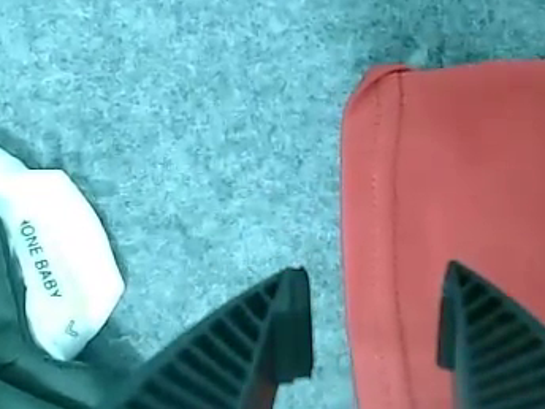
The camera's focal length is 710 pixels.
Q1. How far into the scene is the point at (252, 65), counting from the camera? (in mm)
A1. Looks like 213 millimetres.

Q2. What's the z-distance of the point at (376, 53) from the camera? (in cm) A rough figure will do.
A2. I'd say 21 centimetres.

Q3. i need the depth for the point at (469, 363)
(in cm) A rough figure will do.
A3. The point at (469, 363) sits about 10 centimetres away.

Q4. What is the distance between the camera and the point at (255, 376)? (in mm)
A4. 105 millimetres.

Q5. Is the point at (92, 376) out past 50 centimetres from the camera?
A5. No

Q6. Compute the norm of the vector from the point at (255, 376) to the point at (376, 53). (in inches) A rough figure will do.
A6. roughly 5 inches

